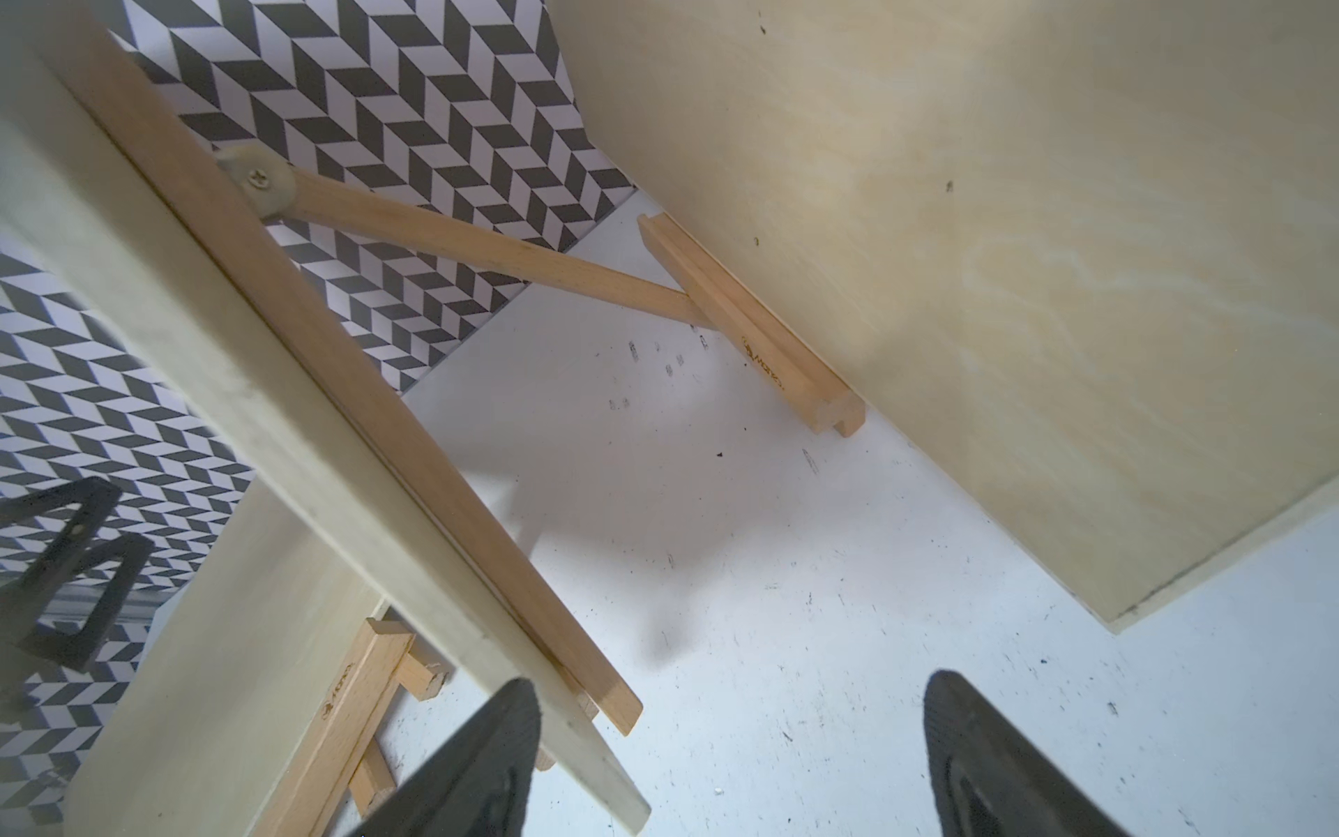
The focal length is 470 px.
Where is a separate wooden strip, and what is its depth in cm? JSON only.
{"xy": [825, 402], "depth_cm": 20.8}
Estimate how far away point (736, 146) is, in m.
0.18
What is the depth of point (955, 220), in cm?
11.5
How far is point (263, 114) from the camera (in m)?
0.33
